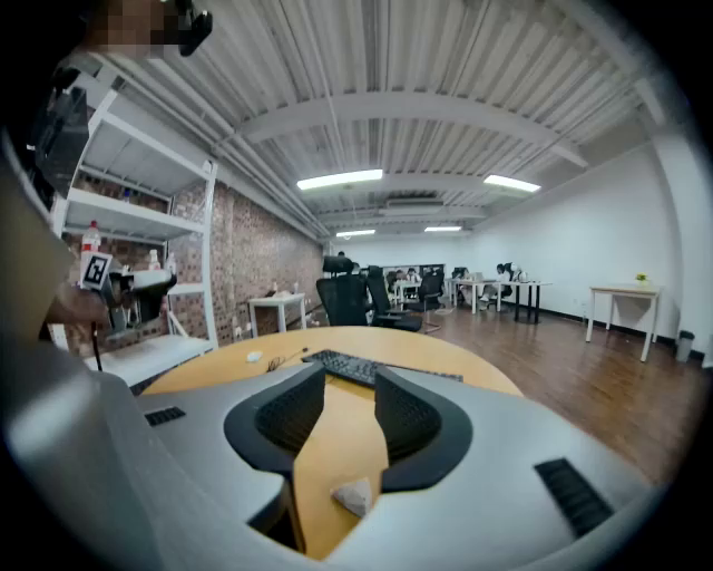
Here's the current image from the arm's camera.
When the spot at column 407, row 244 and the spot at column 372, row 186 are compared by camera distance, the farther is the spot at column 407, row 244.
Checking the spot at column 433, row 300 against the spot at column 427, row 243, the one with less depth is the spot at column 433, row 300.
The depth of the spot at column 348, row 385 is 0.38 m.
